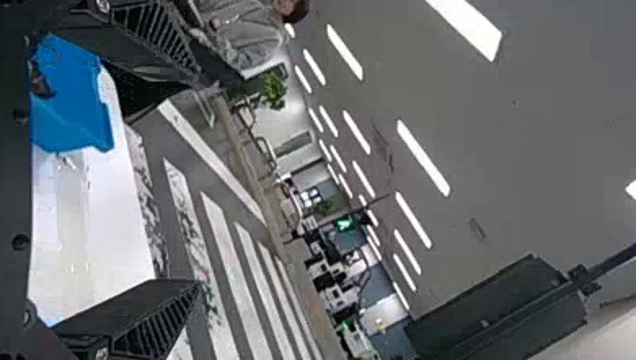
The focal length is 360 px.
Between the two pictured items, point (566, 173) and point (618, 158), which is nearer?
point (618, 158)

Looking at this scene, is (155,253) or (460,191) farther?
(460,191)

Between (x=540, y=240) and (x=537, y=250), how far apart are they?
0.159 meters

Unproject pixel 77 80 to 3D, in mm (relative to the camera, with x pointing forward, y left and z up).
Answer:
(607, 408, 169)

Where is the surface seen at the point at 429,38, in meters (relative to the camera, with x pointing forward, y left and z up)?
(3.429, -1.100, 1.398)

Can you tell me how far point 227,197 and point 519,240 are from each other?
366.7 cm

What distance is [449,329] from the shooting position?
4.913 feet

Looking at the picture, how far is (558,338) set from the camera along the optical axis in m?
1.475

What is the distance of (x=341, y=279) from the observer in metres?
9.700

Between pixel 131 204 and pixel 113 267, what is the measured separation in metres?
0.177

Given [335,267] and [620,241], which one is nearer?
[620,241]

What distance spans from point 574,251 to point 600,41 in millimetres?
1697

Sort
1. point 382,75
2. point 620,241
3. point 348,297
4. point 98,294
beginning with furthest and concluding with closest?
point 348,297
point 382,75
point 620,241
point 98,294

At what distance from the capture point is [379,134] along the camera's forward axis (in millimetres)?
6259

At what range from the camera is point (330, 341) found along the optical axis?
7031 mm

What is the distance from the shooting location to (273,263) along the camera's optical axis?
19.740 ft

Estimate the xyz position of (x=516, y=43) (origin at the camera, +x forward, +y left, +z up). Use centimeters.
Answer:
(241.3, -138.7, 96.0)

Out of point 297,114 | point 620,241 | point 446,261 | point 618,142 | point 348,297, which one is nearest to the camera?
point 618,142

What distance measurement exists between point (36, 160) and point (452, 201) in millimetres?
4701

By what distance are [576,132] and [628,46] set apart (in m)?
0.652

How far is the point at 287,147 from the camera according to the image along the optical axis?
8.744 metres

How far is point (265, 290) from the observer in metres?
4.577

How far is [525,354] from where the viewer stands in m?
1.465
